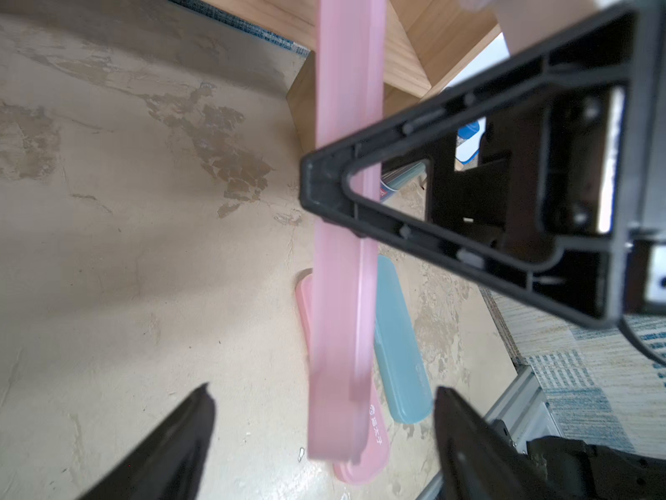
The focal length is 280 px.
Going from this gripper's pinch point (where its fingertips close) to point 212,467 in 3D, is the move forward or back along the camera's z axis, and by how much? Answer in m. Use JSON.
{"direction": "forward", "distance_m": 0.143}

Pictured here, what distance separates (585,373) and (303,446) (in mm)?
637

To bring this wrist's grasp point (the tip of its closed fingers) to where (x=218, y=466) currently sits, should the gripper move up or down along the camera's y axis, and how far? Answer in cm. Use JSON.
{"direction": "down", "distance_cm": 12.6}

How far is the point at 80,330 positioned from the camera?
0.222 meters

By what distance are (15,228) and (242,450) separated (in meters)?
0.260

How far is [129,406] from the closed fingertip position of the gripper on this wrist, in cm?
21.7

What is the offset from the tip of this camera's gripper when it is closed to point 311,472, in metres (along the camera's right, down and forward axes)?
(-0.020, 0.161, 0.189)

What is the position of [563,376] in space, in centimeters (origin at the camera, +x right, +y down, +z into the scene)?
(50.2, 25.8, 62.7)

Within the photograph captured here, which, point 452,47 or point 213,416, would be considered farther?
point 452,47

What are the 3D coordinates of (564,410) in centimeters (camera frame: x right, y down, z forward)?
(51.0, 33.0, 63.6)

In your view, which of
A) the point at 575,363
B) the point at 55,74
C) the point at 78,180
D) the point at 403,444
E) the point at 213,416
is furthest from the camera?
the point at 575,363

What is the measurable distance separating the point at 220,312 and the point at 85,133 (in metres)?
0.219

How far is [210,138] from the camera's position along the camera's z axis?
365mm

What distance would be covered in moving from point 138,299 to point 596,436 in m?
0.870

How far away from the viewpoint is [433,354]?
474mm

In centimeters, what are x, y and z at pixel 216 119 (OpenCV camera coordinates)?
(-16.3, -17.1, 38.2)

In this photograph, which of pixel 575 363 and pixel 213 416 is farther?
pixel 575 363

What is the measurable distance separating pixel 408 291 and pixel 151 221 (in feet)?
1.300

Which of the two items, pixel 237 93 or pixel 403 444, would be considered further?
pixel 237 93

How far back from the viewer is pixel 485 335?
592mm

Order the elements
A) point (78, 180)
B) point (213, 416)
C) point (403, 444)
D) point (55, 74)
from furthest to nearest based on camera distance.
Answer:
point (403, 444)
point (55, 74)
point (78, 180)
point (213, 416)

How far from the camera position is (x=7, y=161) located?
0.762 feet

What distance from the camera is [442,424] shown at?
89 millimetres

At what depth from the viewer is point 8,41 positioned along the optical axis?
0.878 ft

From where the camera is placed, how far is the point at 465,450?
77mm

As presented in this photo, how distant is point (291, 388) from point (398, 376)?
16.9 cm

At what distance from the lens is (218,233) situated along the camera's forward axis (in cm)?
32.1
